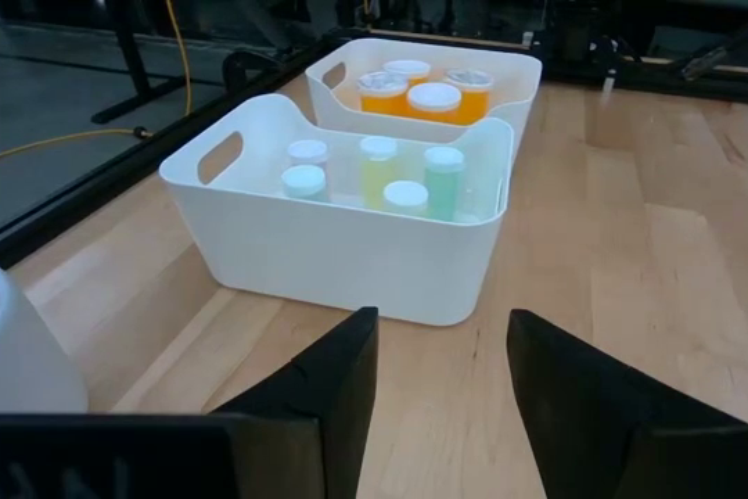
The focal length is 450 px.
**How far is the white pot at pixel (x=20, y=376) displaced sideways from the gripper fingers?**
Left 160 mm.

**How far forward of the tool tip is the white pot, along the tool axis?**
49 mm.

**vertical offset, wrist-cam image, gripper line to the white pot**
Down 49 mm.

